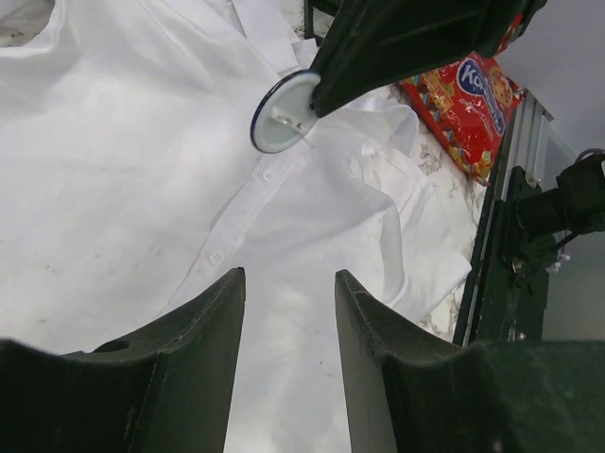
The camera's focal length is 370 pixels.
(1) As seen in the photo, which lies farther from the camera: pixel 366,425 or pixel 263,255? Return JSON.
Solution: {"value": "pixel 263,255"}
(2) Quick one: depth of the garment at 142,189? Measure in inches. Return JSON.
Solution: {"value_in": 11.5}
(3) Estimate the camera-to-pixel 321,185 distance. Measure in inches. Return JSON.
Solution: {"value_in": 12.4}
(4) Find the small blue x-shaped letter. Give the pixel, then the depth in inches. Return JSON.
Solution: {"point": null, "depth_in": null}
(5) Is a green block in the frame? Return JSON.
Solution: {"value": false}
